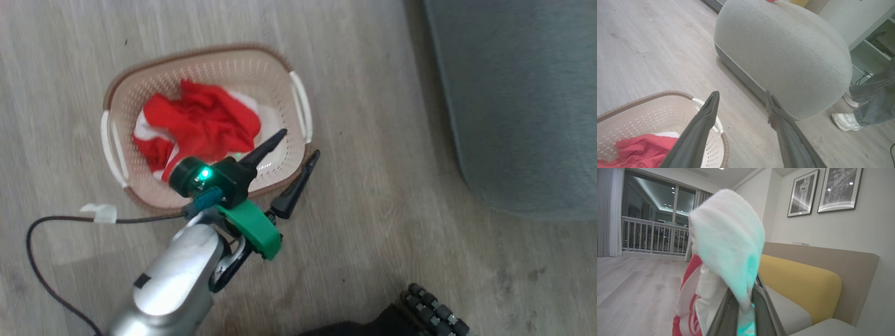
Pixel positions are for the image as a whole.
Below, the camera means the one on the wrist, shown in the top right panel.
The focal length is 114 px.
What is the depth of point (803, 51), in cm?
34.9
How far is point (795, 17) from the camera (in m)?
0.374
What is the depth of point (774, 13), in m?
0.392
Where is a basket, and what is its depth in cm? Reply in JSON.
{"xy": [643, 109], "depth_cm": 25.8}
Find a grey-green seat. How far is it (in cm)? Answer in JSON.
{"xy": [783, 53], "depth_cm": 37.8}
